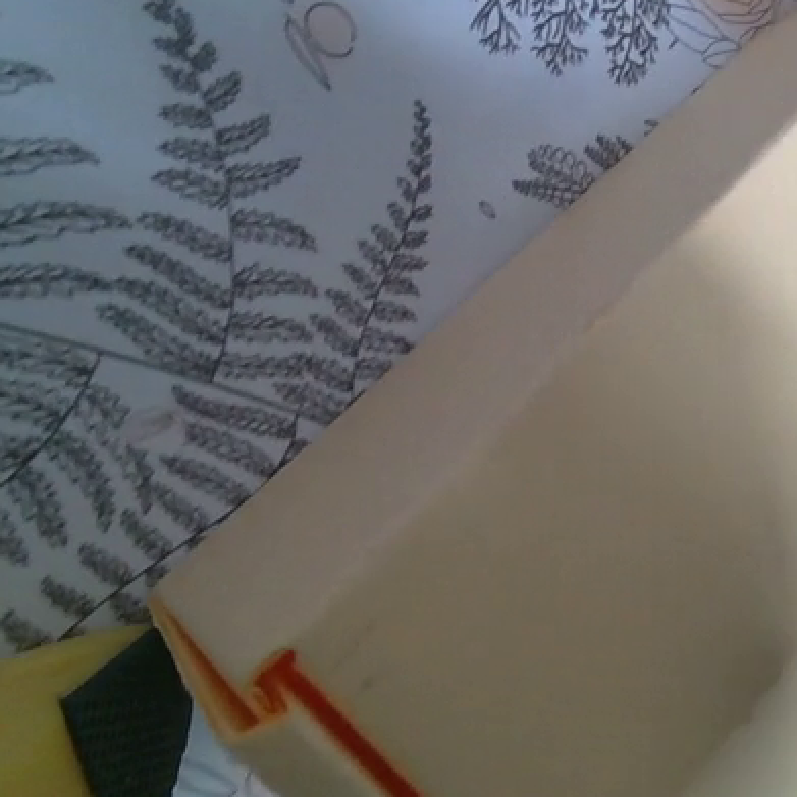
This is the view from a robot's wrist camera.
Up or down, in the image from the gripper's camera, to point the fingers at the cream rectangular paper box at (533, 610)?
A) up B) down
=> A) up
